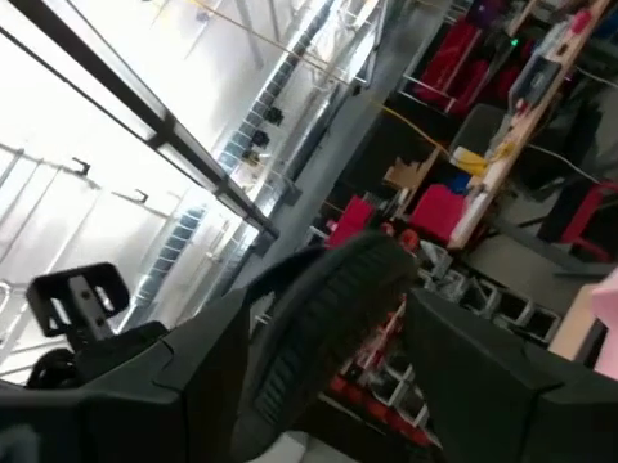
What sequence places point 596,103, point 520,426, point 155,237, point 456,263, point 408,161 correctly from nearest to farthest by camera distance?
1. point 520,426
2. point 456,263
3. point 596,103
4. point 155,237
5. point 408,161

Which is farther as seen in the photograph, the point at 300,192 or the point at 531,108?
the point at 300,192

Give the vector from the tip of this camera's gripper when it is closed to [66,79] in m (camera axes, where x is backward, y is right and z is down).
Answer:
(-1.247, -0.825, -0.535)

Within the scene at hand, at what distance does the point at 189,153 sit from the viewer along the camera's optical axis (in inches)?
94.01

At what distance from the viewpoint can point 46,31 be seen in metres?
1.168

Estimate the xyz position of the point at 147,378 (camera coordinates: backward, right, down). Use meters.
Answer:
(-0.059, -0.024, 0.022)

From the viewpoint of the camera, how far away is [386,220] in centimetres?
227.1

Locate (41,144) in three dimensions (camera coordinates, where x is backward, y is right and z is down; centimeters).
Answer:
(-237.3, -158.7, -51.7)

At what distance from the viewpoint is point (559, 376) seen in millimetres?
63

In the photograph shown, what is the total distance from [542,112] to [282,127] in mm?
3062

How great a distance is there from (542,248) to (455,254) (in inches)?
24.30

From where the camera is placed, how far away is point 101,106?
1.569m

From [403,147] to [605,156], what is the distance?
243.7 cm

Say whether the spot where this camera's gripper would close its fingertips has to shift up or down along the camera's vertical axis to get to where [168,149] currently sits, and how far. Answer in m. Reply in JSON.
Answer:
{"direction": "up", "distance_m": 0.451}

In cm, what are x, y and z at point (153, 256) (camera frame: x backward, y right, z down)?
(-388.1, -147.8, 23.8)

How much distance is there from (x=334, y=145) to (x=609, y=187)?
127.78 inches

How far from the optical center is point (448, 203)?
2387 millimetres

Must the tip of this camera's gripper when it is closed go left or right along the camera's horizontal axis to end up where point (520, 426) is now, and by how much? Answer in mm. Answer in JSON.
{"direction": "right", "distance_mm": 27}

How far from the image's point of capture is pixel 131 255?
381.8 cm

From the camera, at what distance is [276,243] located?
16.449ft

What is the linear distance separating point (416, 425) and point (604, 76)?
2.490m

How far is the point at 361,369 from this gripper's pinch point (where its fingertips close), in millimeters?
2167

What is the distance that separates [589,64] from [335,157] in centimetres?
282.0

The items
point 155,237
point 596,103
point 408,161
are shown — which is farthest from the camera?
point 408,161

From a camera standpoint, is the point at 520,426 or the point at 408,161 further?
the point at 408,161

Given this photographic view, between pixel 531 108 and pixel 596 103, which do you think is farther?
pixel 596 103

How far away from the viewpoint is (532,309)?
7.016ft
